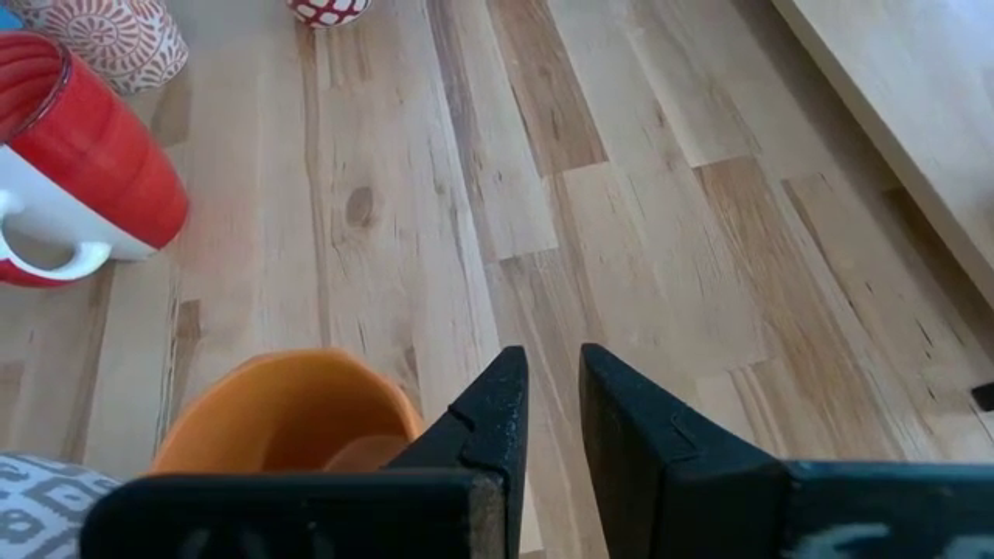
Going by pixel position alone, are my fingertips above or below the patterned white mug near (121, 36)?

In the 2D image, the fingertips are below the patterned white mug near (121, 36).

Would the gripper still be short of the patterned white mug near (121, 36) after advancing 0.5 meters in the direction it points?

No

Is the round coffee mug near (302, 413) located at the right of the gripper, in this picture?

No

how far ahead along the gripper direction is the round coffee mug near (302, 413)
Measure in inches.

2.8 inches along the approach axis.

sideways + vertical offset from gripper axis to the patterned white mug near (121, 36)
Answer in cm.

Shift 26.8 centimeters to the left and 9.1 centimeters up.

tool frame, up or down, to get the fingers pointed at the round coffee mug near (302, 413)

In the gripper's own frame, the vertical direction toward the round coffee mug near (302, 413) is down.

